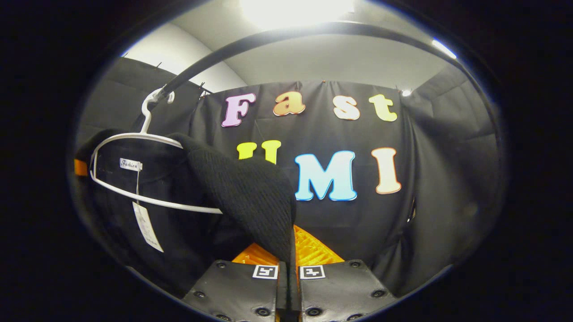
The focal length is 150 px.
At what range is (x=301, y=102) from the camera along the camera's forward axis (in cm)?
89.2

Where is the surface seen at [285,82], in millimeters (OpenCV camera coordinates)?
(-18, -729, 958)

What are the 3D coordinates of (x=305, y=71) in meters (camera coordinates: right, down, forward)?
(0.307, -1.849, 2.020)

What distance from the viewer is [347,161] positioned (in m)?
0.72

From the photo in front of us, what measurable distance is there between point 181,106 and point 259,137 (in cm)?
83.2

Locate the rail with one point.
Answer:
(277, 38)

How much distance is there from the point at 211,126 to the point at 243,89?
448 millimetres

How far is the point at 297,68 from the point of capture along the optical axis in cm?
196.9

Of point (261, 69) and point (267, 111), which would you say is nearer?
point (267, 111)

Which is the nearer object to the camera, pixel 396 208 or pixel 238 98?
pixel 396 208

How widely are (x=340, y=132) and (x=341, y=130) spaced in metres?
0.01

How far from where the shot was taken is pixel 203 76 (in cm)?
150.7

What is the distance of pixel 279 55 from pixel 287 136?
1998mm

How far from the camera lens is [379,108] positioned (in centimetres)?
74.5

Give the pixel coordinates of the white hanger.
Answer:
[134,136]

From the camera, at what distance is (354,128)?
0.76 m

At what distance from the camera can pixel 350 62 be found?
60.46 inches

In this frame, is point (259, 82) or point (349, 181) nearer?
point (349, 181)

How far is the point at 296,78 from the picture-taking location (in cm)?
224.6
